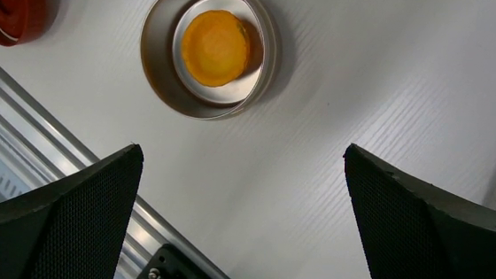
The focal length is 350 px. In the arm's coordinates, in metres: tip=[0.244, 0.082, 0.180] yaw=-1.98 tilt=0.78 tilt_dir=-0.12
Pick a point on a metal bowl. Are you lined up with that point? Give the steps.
Metal bowl: pixel (157, 66)
Where the gripper would land if lowered straight down: (294, 103)
Offset right in the image ~ -0.117 m
Offset up in the image ~ 0.031 m
Image right, in the arm's axes = (cos(yaw), sin(yaw)) = (cos(-1.98), sin(-1.98)) = (-0.398, -0.917)
Image up, in the arm's axes = (-sin(yaw), cos(yaw)) = (0.917, -0.398)
Move = offset right * image right + offset up * image up = -0.117 * (-0.398, -0.917) + 0.031 * (0.917, -0.398) = (0.075, 0.095) m
Target = tip + move = (0.244, 0.082) + (0.075, 0.095) = (0.319, 0.177) m
Distance to move = sqrt(0.075**2 + 0.095**2) = 0.121 m
Lined up (within 0.02 m)? 0.121 >= 0.02, so no
